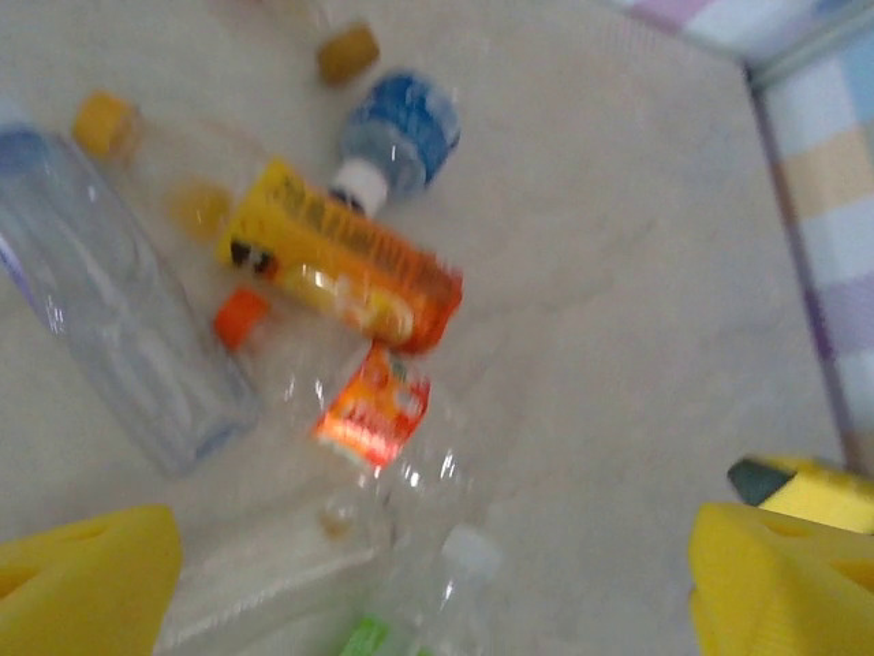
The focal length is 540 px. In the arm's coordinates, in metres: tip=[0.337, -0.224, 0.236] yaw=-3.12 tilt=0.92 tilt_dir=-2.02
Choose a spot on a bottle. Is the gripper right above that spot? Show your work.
Bottle: at (77, 253)
Going straight down, the gripper lands at: (213, 521)
Error right in the picture ~ -0.077 m
Error up in the picture ~ 0.109 m
Picture right, in the arm's axes = (cos(yaw), sin(yaw)) = (cos(-3.12), sin(-3.12)) = (-1.000, -0.022)
Picture up, in the arm's axes = (-sin(yaw), cos(yaw)) = (0.022, -1.000)
Move = error right * picture right + error up * picture up = -0.077 * (-1.000, -0.022) + 0.109 * (0.022, -1.000) = (0.079, -0.107) m
Target = tip + move = (0.337, -0.224) + (0.079, -0.107) = (0.416, -0.331) m
Length of the move = sqrt(0.079**2 + (-0.107)**2) = 0.133 m
Lined up (within 0.02 m)? 0.133 >= 0.02, so no
